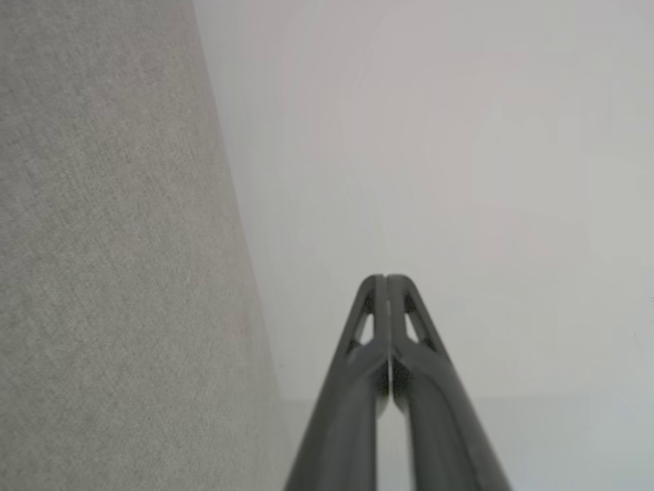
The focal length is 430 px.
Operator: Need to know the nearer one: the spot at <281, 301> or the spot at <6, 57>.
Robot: the spot at <6, 57>
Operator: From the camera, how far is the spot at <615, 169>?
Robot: ~50.2 cm
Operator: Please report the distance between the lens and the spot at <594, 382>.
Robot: ~72.8 cm
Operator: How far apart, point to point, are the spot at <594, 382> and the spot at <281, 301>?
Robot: ~57.4 cm
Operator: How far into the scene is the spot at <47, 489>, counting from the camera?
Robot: ~20.5 cm
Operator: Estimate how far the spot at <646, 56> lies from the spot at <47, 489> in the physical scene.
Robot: ~60.3 cm
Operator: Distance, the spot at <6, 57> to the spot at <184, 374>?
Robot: ~21.3 cm
